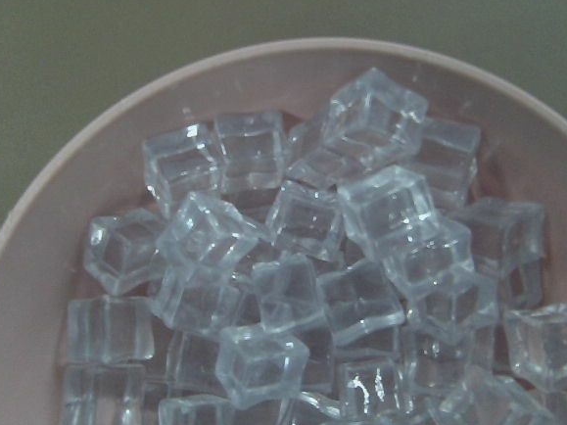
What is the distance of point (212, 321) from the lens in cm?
15.5

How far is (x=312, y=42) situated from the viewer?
127 mm

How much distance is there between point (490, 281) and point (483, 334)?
0.018 meters

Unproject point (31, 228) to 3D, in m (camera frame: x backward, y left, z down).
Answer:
(-0.129, 0.071, 0.005)

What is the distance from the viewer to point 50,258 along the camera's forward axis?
13.9 centimetres

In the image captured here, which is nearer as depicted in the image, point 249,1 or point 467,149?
point 467,149

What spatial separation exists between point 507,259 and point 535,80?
115 millimetres

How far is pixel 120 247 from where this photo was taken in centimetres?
14.9

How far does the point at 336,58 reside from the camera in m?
0.130

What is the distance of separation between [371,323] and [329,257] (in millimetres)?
26

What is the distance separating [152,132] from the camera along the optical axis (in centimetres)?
14.0

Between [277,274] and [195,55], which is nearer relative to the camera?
[277,274]

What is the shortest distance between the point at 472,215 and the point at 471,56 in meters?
0.110

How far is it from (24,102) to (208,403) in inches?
6.98

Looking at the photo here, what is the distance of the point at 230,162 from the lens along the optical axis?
15.0cm

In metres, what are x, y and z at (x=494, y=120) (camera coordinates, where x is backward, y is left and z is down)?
(-0.139, -0.065, -0.028)

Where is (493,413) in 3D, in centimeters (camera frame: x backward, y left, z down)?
(-14.5, -6.7, 6.4)

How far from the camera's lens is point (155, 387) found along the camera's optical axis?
6.10 inches

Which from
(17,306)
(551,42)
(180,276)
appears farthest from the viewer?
(551,42)

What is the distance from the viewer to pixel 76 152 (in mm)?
127

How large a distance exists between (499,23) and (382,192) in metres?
0.141

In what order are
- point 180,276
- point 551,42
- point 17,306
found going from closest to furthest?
point 17,306, point 180,276, point 551,42

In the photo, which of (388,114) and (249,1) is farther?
(249,1)
